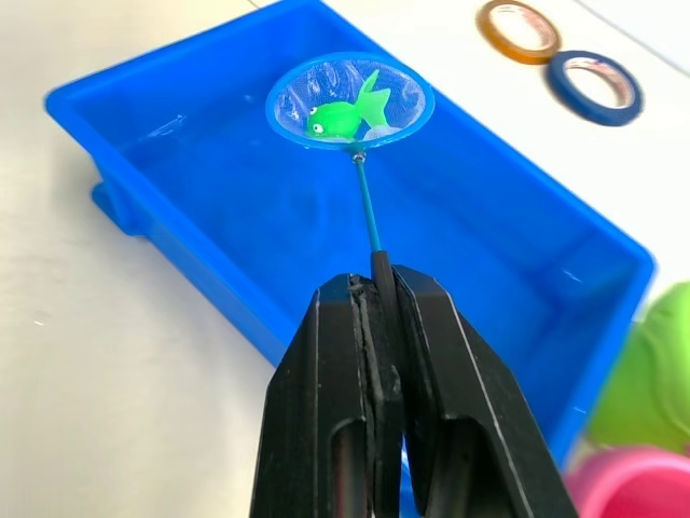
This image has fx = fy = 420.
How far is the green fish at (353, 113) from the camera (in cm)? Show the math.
True size ≈ 4.2 cm
Edges: (314, 137), (390, 93)
Apparent size = sqrt((390 - 314)^2 + (137 - 93)^2) = 88 px
Depth = focal length * true size / apparent size = 420 * 4.2 / 88 = 20.0 cm
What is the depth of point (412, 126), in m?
0.183
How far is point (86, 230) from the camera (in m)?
0.269
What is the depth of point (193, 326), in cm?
25.5
